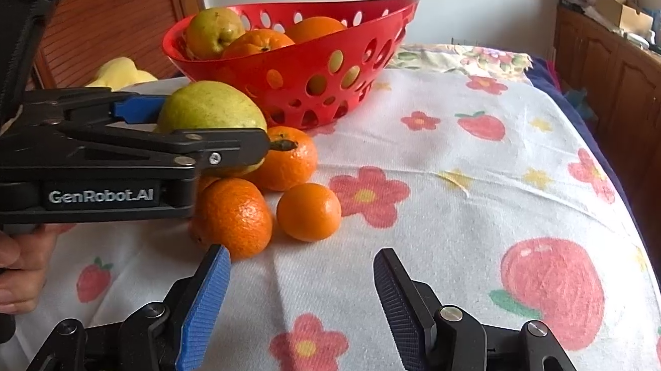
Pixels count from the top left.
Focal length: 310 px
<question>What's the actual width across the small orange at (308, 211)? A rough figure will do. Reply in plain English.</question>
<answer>Looks like 4cm.</answer>
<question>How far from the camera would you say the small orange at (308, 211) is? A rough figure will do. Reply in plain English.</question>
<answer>16cm from the camera.</answer>
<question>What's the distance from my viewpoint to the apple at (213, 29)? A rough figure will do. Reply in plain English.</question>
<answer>The camera is 26cm from the apple at (213, 29).</answer>
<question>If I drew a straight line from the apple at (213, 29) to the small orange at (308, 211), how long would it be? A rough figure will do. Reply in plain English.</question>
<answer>Just about 20cm.</answer>
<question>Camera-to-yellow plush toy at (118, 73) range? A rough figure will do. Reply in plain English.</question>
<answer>Close to 67cm.</answer>
